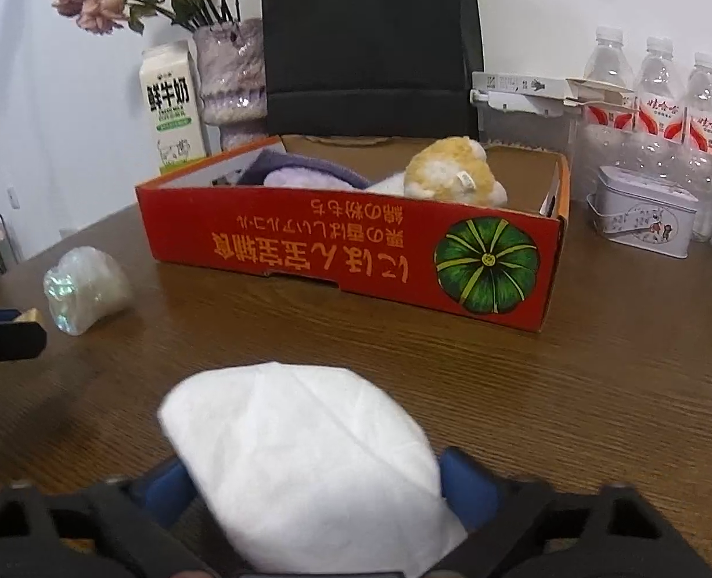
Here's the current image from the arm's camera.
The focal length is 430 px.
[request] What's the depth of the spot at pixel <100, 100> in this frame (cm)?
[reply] 81.5 cm
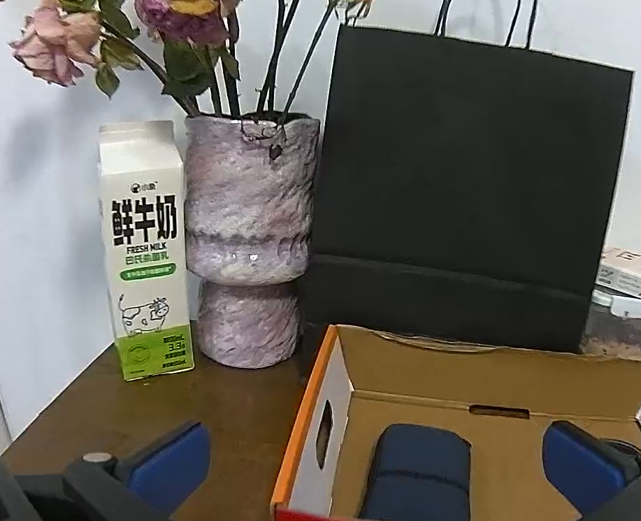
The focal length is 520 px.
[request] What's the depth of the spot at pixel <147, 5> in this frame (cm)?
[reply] 33.0 cm
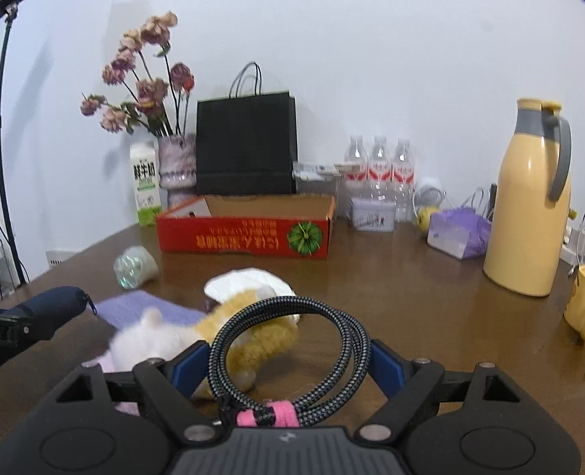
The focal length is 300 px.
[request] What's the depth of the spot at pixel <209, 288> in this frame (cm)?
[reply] 34.0 cm
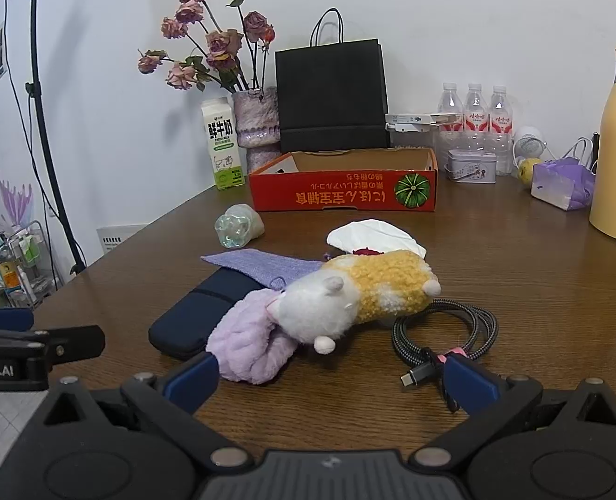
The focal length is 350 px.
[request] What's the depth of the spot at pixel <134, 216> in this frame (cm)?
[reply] 125.0 cm
